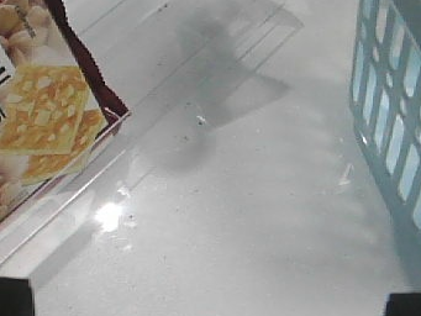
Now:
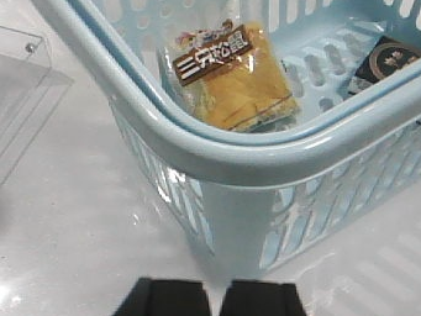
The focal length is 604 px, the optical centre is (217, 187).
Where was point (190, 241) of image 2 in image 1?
[400, 234]
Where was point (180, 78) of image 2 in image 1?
out of view
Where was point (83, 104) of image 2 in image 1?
[308, 52]
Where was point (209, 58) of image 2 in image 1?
out of view
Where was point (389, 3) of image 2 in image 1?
out of view
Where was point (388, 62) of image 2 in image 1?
out of view
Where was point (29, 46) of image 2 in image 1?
out of view
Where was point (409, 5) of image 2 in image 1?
out of view
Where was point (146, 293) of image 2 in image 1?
on the gripper
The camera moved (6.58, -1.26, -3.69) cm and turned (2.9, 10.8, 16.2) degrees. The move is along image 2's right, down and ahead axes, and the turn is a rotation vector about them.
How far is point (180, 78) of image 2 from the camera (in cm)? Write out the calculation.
Same point in image 1: out of view, so can't triangulate
Depth ~ 42.3 cm
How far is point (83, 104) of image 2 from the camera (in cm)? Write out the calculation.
Same point in image 1: (308, 52)
Lens distortion: small
With the camera's turn undone = (308, 52) rotated by (-2.9, -10.8, -16.2) degrees = (158, 80)
Shift in x = 158 - 83 = 75 px
Pixels from centre = 158 - 217 = -59 px
Depth = (focal length * move right - pixels from centre * move ahead) / shift = (604 * 6.58 - (-59) * (-3.69)) / 75 = (3974.32 - 217.71) / 75 = 3756.61 / 75 = 50.1 cm
